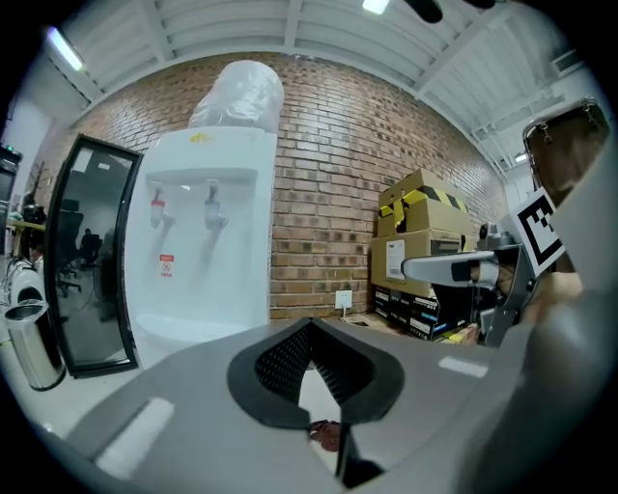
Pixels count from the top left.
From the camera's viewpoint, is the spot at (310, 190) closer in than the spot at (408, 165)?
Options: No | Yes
Yes
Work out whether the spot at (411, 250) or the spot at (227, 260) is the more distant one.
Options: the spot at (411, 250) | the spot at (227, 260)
the spot at (411, 250)
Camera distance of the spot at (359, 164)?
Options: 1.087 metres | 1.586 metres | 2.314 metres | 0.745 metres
0.745 metres
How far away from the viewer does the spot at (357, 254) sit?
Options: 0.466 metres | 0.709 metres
0.709 metres
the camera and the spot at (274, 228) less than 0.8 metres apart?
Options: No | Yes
Yes
